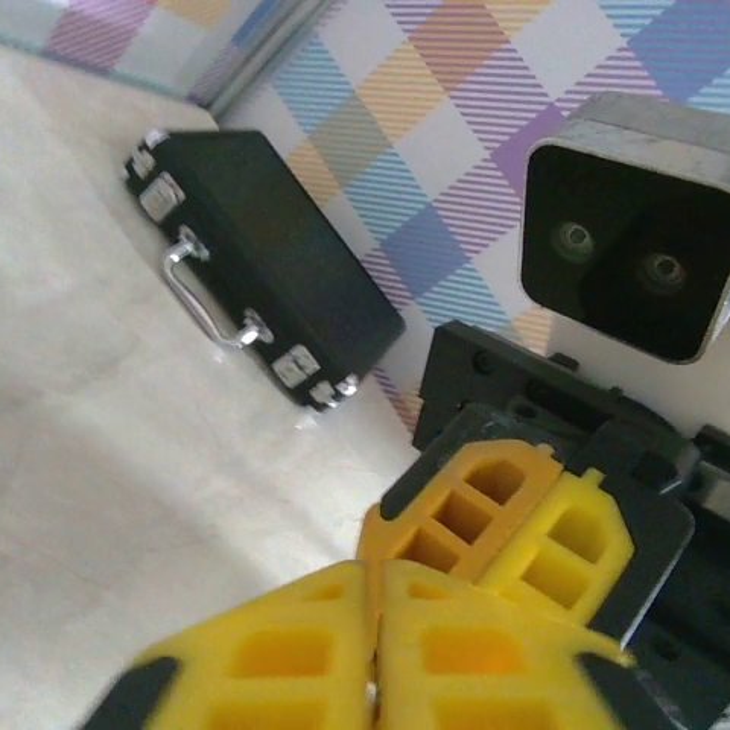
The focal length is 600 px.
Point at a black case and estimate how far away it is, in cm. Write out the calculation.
Location: (219, 190)
Edges: (172, 132), (362, 375)
Apparent span = sqrt((362 - 172)^2 + (375 - 132)^2) = 308 px
Physical span ≈ 28.4 cm
Depth = focal length * physical span / apparent span = 600 * 28.4 / 308 = 55.3 cm
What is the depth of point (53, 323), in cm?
41.6
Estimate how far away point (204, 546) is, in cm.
41.3
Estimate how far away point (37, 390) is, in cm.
37.9
